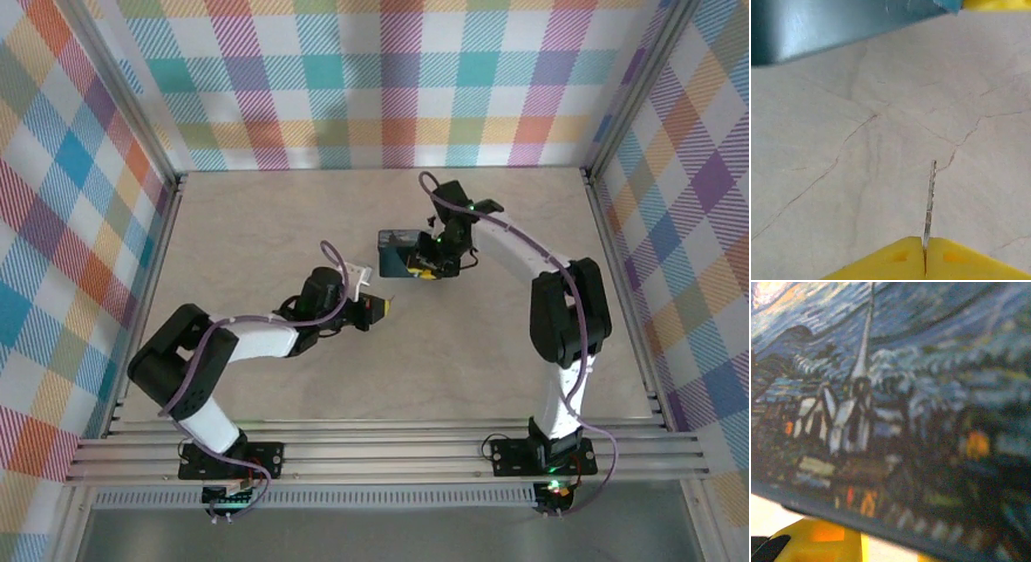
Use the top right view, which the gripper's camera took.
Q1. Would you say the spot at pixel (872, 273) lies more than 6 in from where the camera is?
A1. No.

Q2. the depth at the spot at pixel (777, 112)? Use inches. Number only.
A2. 6.9

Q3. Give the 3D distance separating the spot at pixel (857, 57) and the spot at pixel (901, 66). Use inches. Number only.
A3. 1.1

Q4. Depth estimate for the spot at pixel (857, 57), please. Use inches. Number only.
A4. 8.3

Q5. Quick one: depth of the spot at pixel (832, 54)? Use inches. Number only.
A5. 7.9

